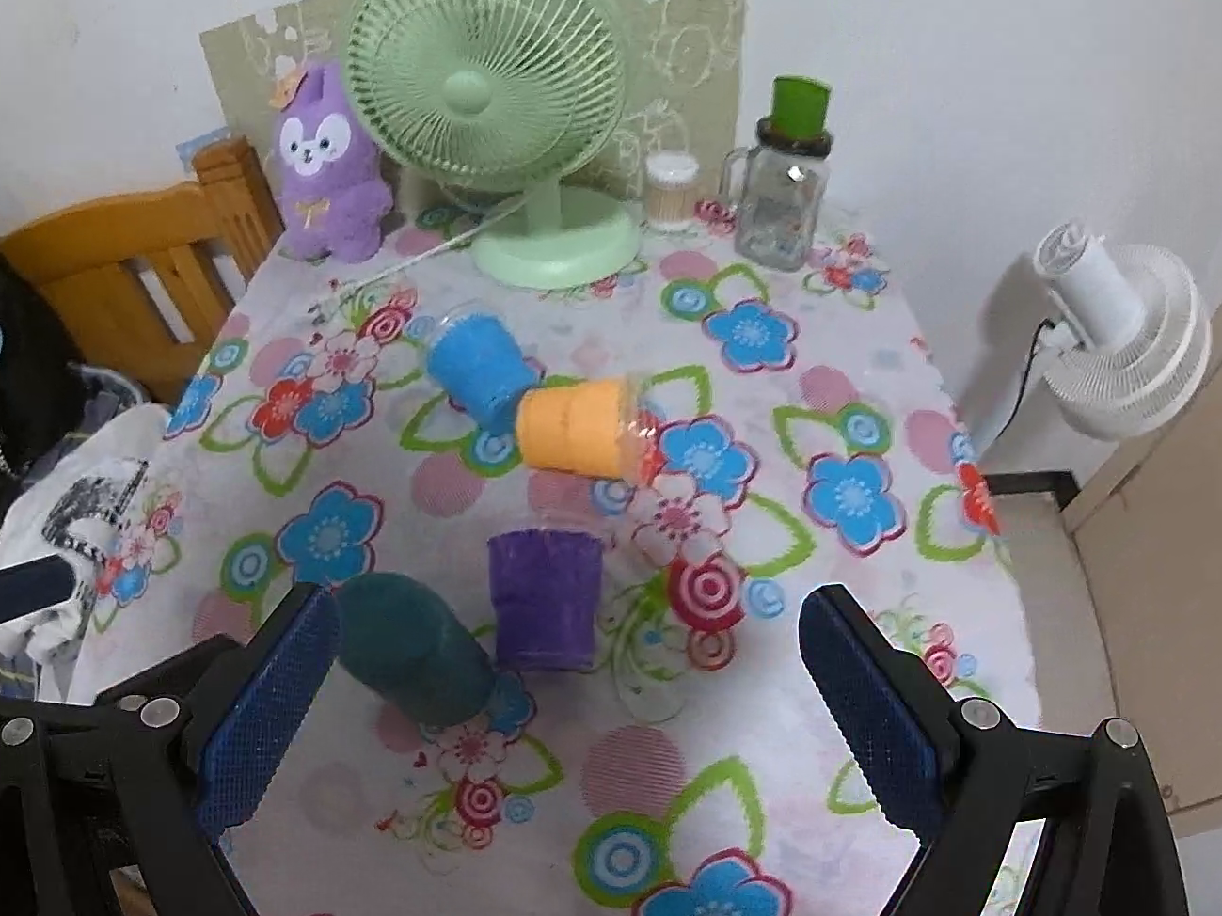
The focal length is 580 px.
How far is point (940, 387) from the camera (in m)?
0.436
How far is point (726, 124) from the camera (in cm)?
56.1
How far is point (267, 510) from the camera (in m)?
0.401
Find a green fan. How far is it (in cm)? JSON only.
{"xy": [486, 49], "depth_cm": 32.1}
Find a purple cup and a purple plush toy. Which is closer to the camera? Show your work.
Purple cup: at (544, 575), depth ≈ 29.4 cm
Purple plush toy: at (335, 197), depth ≈ 53.9 cm
Depths: 29.4 < 53.9
Closer to the camera: purple cup
